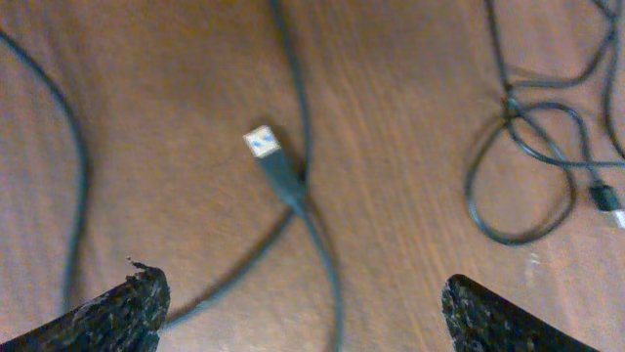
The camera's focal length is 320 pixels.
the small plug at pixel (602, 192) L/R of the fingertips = Right.
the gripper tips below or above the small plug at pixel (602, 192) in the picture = Below.
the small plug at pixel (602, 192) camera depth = 21.0 cm.
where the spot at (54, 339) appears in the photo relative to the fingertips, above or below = Below.
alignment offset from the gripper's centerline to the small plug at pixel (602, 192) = Right by 19.4 cm; down by 3.0 cm.
